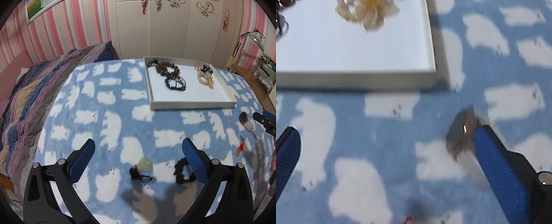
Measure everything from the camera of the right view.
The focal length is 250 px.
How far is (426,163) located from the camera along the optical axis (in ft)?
0.759

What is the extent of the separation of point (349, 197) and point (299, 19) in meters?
0.253

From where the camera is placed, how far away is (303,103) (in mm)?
250

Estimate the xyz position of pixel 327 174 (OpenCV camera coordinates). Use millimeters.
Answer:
(-79, 62, 218)

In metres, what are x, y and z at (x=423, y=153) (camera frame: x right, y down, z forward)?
(0.010, 0.040, 0.236)

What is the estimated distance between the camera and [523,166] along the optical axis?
9.0 cm

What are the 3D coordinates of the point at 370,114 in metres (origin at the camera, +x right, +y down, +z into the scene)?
(-0.045, 0.003, 0.251)

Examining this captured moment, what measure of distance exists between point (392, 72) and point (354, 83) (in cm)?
4.4

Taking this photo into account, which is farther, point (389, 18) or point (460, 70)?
point (389, 18)

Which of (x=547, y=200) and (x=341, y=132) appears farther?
(x=341, y=132)

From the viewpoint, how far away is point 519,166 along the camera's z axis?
90 mm

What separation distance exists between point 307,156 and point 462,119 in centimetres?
15.2

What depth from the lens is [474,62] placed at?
0.947ft

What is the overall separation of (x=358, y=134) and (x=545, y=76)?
0.235m

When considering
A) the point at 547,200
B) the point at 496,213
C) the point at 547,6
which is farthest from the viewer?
the point at 547,6

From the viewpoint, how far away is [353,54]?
11.21 inches

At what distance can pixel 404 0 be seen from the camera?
336 millimetres

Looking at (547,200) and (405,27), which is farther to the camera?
(405,27)

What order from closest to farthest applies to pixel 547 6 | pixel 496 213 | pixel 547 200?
pixel 547 200, pixel 496 213, pixel 547 6

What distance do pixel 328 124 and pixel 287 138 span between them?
0.147 m

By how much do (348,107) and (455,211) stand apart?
150 mm

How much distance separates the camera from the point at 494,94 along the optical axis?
269 millimetres

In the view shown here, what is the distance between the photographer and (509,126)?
0.251 metres
